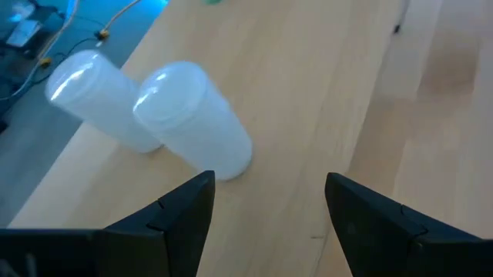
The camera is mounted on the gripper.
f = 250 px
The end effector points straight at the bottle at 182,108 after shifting 3.5 cm to the left and 3.5 cm up.
